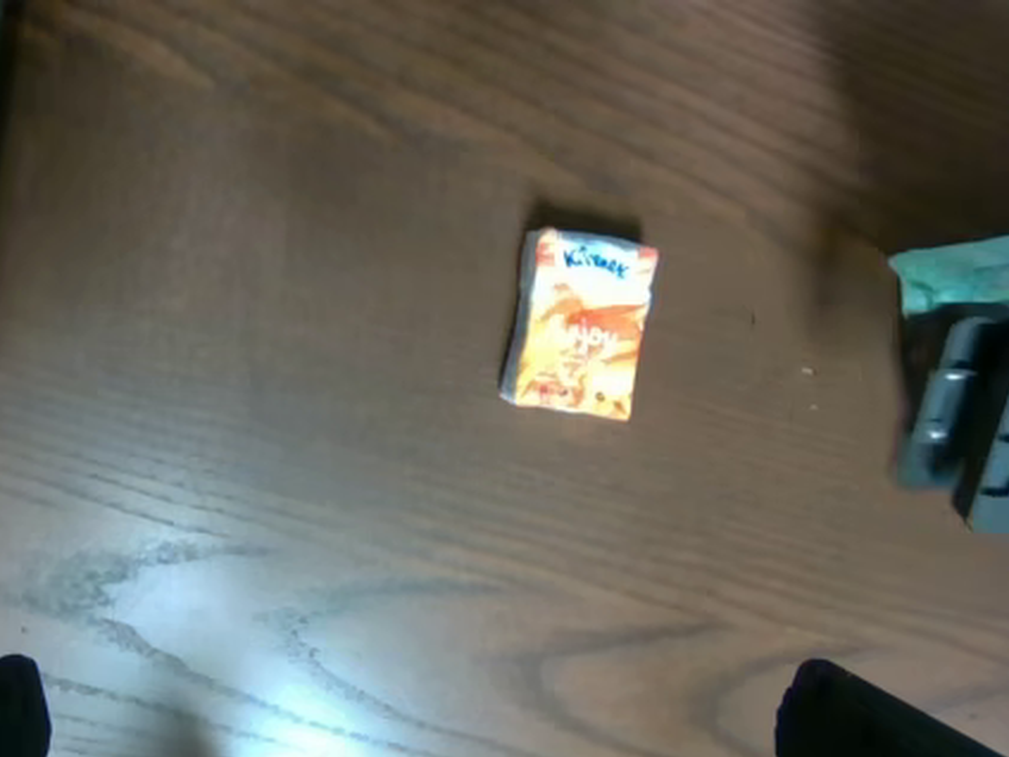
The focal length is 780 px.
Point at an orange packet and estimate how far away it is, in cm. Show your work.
Position in the image: (584, 322)
Edge pixels: (564, 411), (592, 234)
Size in the image = √((592 - 564)² + (411 - 234)²) = 179 px
Physical size ≈ 7.1 cm
Distance = focal length × physical size / size in the image = 780 × 7.1 / 179 = 30.9 cm
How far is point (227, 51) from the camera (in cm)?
30.6
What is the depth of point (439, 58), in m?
0.319
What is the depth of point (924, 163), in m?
0.361
